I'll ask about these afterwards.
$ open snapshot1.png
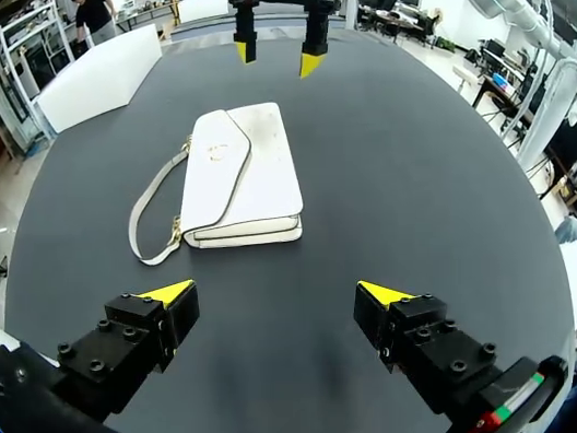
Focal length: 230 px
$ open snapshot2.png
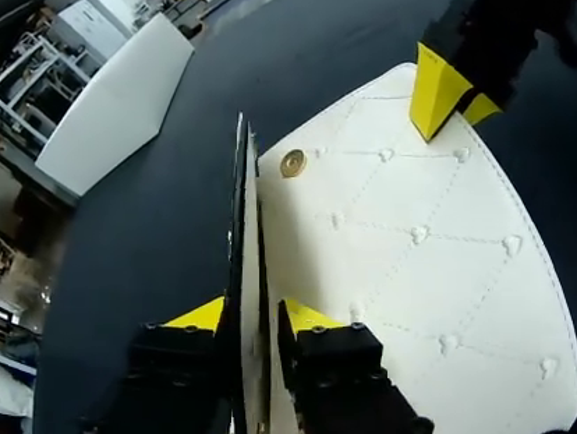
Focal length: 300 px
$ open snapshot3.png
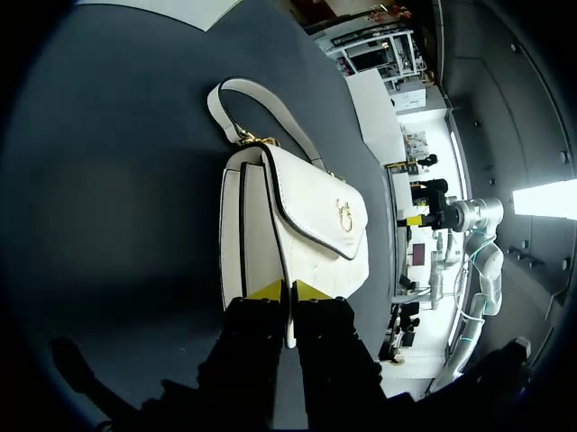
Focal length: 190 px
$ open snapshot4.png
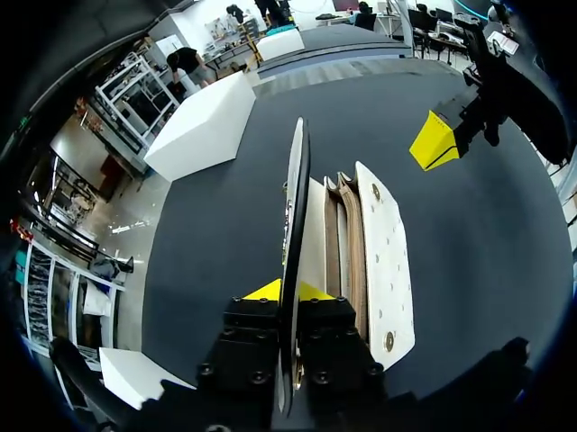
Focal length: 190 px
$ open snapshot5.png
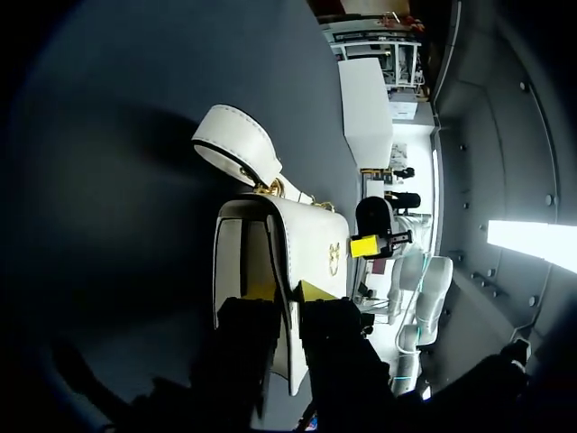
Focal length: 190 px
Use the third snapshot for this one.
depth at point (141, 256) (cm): 8.9
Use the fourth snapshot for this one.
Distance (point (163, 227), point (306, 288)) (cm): 54.8
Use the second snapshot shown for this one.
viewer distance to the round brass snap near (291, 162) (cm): 18.2
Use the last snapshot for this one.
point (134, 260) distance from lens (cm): 6.7
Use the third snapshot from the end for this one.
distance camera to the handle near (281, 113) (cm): 20.8
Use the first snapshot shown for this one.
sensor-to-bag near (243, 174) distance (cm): 25.7
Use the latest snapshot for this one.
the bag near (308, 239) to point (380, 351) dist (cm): 586.3
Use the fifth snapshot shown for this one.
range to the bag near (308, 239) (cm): 12.6
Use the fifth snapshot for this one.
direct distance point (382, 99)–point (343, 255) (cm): 50.0
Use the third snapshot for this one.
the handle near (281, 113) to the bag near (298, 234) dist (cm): 16.0
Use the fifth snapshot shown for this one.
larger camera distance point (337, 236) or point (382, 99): point (382, 99)
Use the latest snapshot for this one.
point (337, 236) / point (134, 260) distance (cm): 18.1
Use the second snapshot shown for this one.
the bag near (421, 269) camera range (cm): 10.5
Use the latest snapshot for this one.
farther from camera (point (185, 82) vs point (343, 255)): point (343, 255)
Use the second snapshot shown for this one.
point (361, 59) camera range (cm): 27.3
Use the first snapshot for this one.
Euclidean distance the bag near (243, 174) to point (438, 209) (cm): 29.5
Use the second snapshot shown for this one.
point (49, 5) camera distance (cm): 273.9
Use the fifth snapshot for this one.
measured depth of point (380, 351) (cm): 382.3
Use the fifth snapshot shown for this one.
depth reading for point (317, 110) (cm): 29.1
